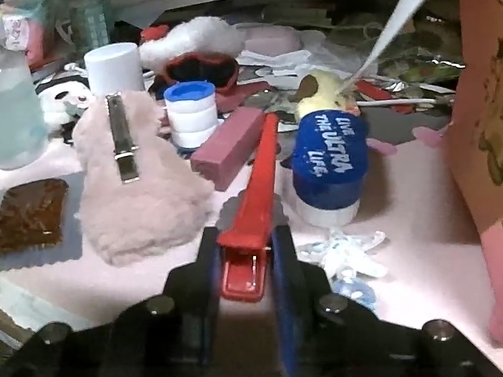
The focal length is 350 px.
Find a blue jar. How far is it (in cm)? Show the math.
Position in the image: (327, 162)
Edge pixels: (292, 168), (368, 168)
Span in pixels = 368 − 292 = 76 px
Physical span ≈ 3.2 cm
Distance from the camera = focal length × physical span ÷ span in pixels = 350 × 3.2 ÷ 76 = 14.7 cm
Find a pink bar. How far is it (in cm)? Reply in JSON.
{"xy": [229, 146], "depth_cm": 17.6}
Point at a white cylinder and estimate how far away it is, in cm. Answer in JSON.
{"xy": [114, 68], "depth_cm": 22.4}
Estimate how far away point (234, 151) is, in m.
0.18
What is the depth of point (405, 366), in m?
0.06
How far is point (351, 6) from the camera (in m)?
0.39
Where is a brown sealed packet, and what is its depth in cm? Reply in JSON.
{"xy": [30, 218], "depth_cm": 15.2}
